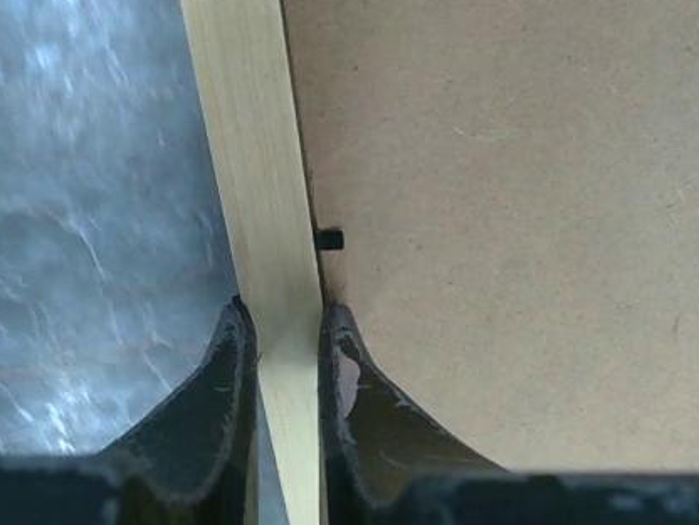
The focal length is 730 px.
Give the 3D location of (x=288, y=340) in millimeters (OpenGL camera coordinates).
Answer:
(-10, -13, -120)

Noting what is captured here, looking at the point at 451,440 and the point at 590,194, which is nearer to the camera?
the point at 451,440

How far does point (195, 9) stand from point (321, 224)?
0.166ft

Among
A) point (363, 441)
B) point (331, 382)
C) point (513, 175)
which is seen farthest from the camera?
point (513, 175)

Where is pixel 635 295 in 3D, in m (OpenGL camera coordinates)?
(0.062, -0.007, -0.162)

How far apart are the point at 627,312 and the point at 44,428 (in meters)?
0.14

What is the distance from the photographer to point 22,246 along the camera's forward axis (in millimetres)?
143

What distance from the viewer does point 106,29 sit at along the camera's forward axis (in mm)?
124

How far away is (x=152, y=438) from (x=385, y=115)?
76 mm

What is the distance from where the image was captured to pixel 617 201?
0.15 meters

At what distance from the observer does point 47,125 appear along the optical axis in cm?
13.1

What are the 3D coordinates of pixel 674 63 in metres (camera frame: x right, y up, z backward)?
(0.059, 0.036, -0.135)

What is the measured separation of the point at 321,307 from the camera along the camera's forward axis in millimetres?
139

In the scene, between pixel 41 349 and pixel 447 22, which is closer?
pixel 447 22

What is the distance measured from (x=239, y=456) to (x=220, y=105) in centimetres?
6.3

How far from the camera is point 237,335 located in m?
0.12

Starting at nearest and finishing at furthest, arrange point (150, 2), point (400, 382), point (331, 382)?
point (331, 382) → point (150, 2) → point (400, 382)

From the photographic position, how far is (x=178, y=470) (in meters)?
0.07

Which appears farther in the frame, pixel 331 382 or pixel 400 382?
pixel 400 382

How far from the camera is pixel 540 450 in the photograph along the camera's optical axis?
18.5 centimetres

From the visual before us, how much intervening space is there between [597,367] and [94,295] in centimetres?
11.4

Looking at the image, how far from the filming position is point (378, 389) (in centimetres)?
9.9

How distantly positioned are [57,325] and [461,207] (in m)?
0.09
